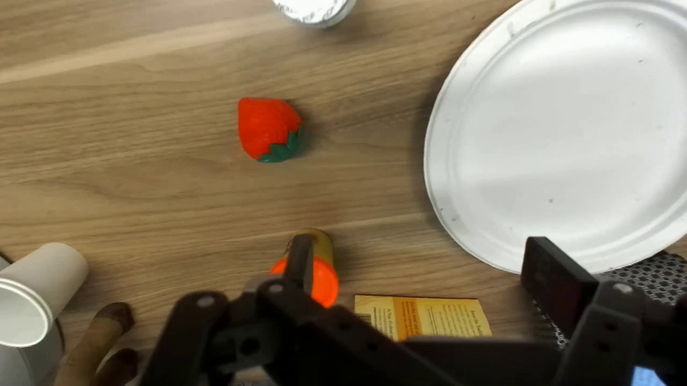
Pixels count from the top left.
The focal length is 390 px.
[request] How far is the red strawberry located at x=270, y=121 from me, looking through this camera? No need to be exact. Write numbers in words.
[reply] two hundred forty-eight millimetres
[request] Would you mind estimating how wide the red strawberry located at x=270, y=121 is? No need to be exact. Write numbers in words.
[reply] thirty-nine millimetres
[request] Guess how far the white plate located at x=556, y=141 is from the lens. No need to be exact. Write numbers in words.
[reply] two hundred eighty-six millimetres
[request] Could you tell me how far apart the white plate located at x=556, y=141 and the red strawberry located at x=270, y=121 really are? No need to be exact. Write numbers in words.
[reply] two hundred four millimetres
